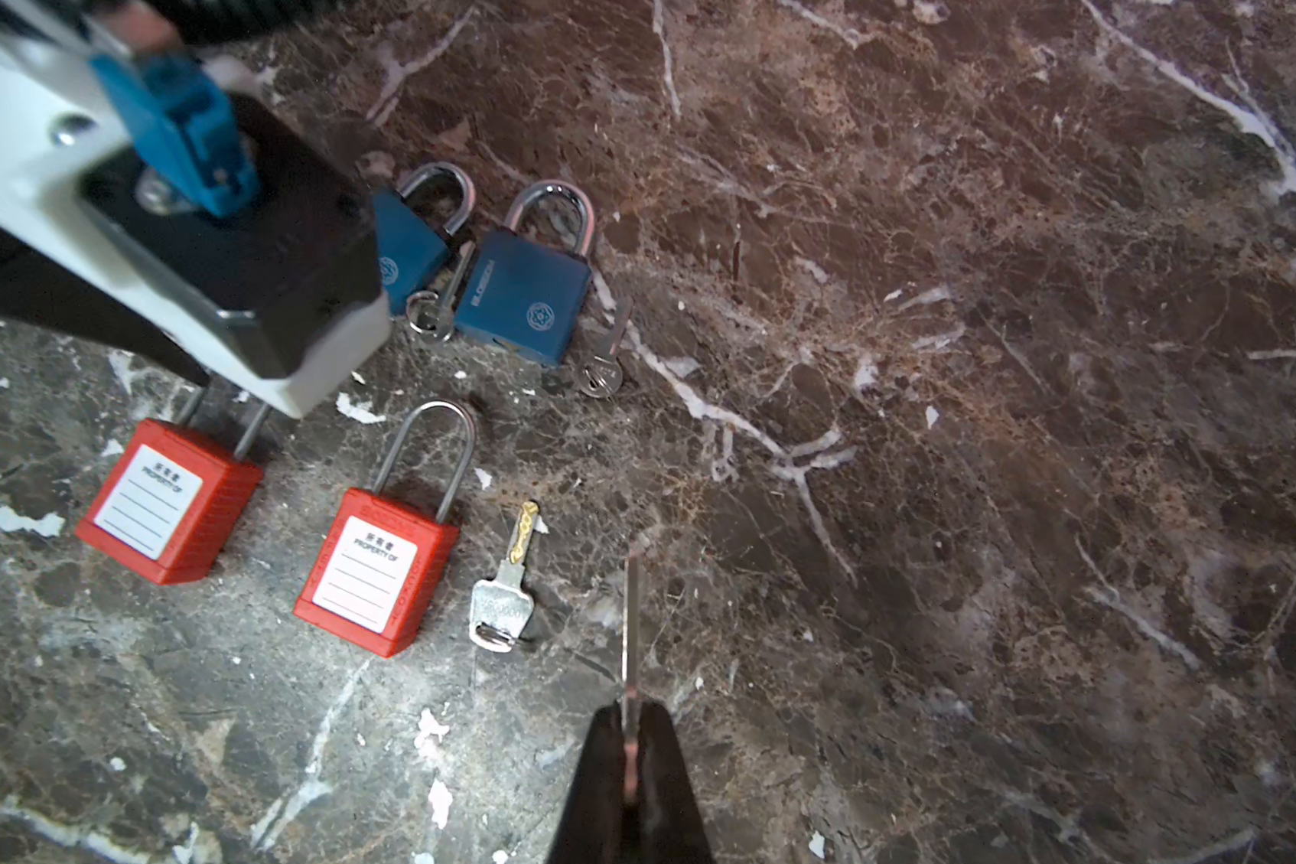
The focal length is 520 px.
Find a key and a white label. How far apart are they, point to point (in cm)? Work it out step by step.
Key: pixel (500, 599), depth ~ 19.9 cm
White label: pixel (148, 503), depth ~ 18.6 cm
Gap in the image plane ~ 12.9 cm
Depth gap = 19.9 - 18.6 = 1.3 cm
Straight-line distance = sqrt(gap in the image plane**2 + depth gap**2) = sqrt(12.9**2 + 1.3**2) = 13.0 cm
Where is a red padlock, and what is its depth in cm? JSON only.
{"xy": [382, 554], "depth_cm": 18.3}
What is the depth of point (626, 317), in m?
0.215
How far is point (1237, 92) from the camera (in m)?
0.232
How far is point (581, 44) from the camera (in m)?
0.235
